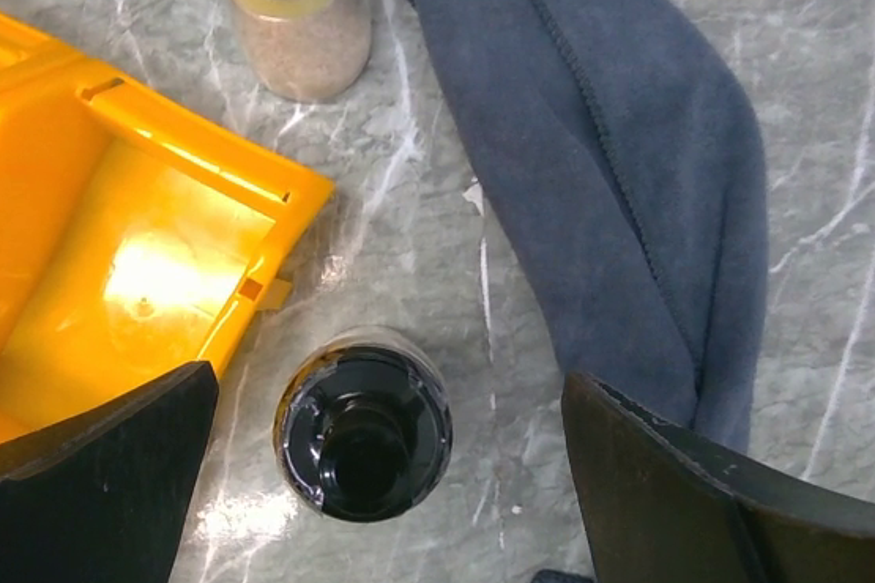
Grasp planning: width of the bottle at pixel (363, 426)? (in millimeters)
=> 59 mm
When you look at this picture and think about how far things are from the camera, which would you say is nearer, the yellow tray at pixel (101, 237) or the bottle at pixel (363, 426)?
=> the bottle
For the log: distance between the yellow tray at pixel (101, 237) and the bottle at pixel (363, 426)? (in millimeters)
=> 196 mm
